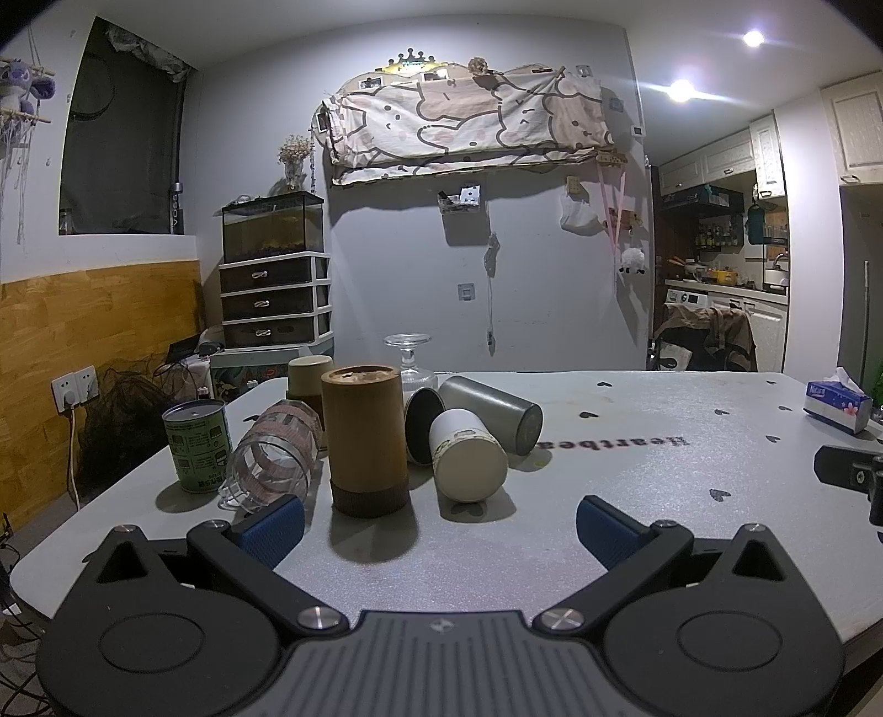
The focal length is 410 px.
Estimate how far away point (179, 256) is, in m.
1.251
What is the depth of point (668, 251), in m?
3.098
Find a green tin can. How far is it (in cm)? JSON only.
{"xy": [197, 432], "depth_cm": 36.9}
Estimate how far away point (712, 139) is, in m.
1.919
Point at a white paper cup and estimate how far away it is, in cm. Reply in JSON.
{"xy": [470, 464], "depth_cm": 35.5}
